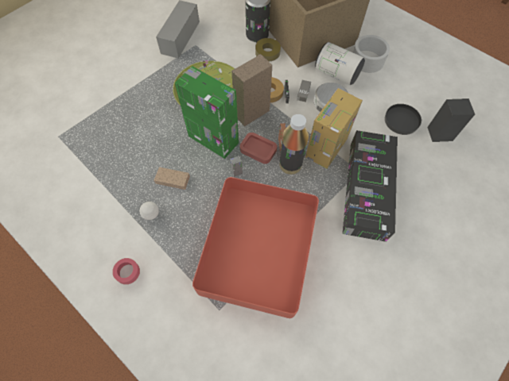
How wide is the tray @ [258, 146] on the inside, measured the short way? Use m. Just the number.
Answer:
0.041
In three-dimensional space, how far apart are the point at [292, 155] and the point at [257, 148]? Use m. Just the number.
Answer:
0.124
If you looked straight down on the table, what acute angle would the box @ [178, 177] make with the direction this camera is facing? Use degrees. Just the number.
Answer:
78
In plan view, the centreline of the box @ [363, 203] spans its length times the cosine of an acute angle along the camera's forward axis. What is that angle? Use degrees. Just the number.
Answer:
10
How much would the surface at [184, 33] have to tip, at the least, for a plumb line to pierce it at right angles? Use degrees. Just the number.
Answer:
89
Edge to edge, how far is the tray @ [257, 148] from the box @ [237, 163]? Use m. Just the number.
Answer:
0.039
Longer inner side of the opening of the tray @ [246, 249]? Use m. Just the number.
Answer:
0.247
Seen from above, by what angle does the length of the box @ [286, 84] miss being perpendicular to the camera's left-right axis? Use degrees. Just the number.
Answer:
2
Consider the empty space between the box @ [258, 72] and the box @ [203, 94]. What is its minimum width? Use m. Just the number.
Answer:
0.048
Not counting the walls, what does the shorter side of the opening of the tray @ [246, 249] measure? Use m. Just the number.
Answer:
0.201
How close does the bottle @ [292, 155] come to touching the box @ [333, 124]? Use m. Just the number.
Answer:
0.014
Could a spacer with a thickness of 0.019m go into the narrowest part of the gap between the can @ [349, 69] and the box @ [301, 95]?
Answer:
Yes.
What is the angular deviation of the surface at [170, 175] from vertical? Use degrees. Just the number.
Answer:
90
